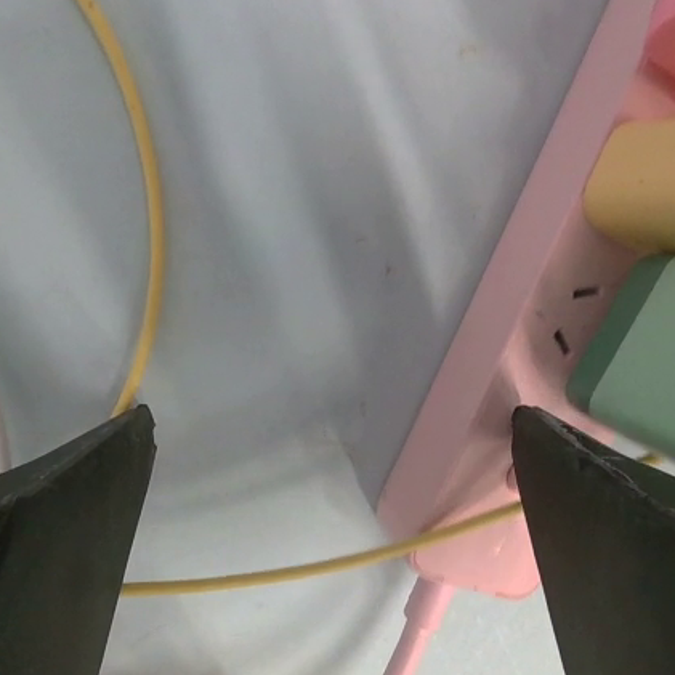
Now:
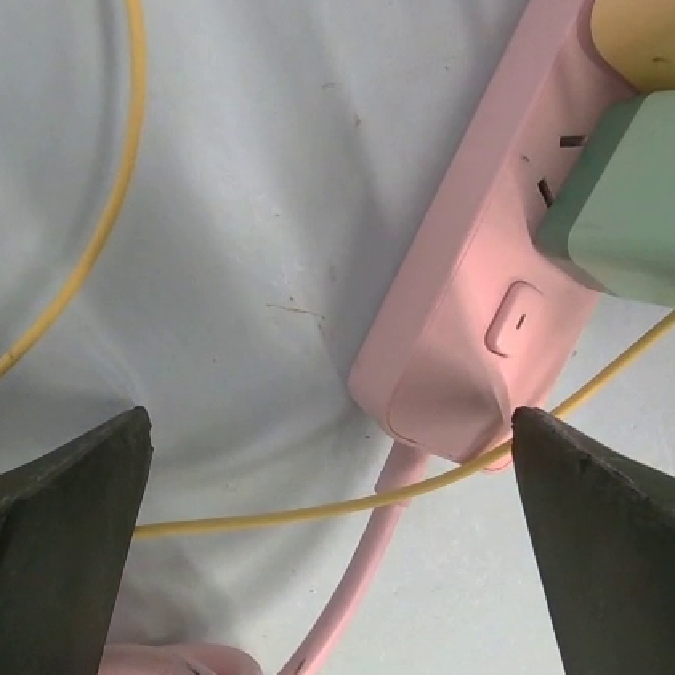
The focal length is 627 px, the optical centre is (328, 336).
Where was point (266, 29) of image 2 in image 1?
[304, 196]
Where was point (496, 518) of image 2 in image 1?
[519, 629]
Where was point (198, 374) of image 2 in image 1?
[235, 504]
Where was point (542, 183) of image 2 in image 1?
[558, 334]
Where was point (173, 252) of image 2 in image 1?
[216, 396]
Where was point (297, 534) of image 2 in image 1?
[325, 648]
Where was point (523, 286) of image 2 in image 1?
hidden
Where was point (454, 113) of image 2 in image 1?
[479, 258]
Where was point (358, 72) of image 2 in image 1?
[388, 228]
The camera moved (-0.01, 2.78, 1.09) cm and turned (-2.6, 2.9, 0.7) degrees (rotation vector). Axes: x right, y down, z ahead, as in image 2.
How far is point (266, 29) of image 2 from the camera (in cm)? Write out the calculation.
Same point in image 1: (304, 196)
Lens distortion: small
Without the rotation = (304, 196) rotated by (2.6, -2.9, -0.7) degrees = (270, 166)
Disparity in y = 166 - 29 = 137 px
Pixels from centre = 166 - 336 = -170 px
Depth = (focal length * move down - pixels from centre * move ahead) / disparity = (627 * 2.78 - (-170) * 1.09) / 137 = (1743.06 - (-185.3)) / 137 = 1928.36 / 137 = 14.1 cm
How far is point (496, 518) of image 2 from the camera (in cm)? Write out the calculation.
Same point in image 1: (519, 629)
Lens distortion: small
Without the rotation = (519, 629) rotated by (2.6, -2.9, -0.7) degrees = (485, 589)
Disparity in y = 589 - 518 = 71 px
Pixels from centre = 589 - 336 = 253 px
Depth = (focal length * move down - pixels from centre * move ahead) / disparity = (627 * 2.78 - 253 * 1.09) / 71 = (1743.06 - 275.77) / 71 = 1467.29 / 71 = 20.7 cm
